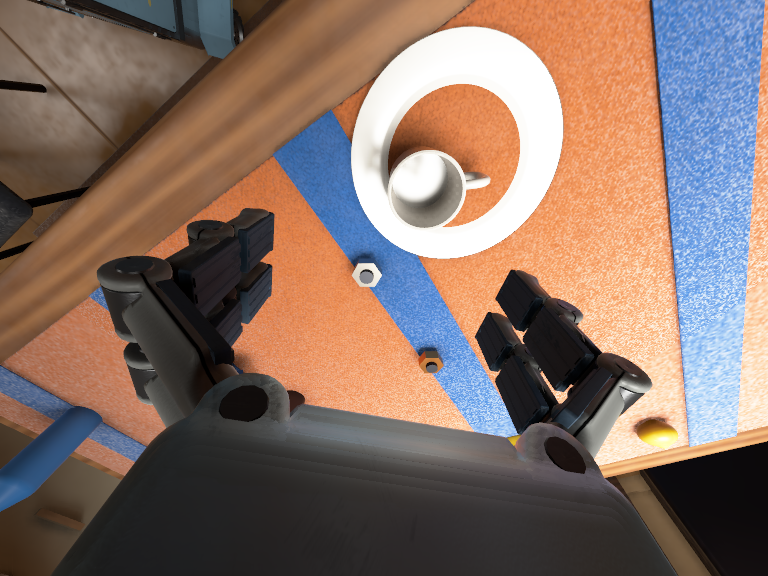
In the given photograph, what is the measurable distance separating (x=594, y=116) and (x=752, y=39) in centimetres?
15.9

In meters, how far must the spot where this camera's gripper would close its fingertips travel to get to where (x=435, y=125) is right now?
0.302

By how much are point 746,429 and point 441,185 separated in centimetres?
97.8

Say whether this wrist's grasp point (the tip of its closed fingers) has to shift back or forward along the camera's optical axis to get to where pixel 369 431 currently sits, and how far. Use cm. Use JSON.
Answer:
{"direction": "back", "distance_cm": 9.7}

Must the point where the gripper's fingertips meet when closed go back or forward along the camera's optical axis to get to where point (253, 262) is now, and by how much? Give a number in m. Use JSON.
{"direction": "back", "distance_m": 0.031}

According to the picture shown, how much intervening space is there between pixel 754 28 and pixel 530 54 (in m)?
0.238

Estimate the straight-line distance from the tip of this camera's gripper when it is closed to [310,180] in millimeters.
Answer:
303

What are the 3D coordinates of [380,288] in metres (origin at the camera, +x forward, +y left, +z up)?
(0.480, 0.006, -0.001)

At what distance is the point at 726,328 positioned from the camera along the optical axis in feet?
1.673

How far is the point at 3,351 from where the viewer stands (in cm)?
59.5

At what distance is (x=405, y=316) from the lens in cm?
51.0

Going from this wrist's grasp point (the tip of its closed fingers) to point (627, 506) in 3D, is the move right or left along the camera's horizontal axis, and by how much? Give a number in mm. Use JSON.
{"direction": "right", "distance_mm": 40}

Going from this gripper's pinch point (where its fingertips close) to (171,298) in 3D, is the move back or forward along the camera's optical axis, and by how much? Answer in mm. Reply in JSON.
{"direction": "back", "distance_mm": 82}

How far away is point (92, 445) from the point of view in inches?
30.10

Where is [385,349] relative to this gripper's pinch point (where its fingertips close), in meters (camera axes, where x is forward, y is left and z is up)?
(0.411, -0.002, -0.128)

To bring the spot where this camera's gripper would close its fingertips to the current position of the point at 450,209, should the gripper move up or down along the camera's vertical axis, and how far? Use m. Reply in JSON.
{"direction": "up", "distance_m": 0.094}

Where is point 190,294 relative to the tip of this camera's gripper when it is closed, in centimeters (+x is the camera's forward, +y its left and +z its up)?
(-6.8, 5.8, -0.5)

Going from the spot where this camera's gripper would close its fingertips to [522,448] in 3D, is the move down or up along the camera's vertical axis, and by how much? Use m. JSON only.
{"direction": "down", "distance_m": 0.036}

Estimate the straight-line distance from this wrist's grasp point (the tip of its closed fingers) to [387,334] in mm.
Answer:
402

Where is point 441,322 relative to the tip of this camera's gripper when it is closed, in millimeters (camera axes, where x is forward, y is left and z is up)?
(367, -106, -68)
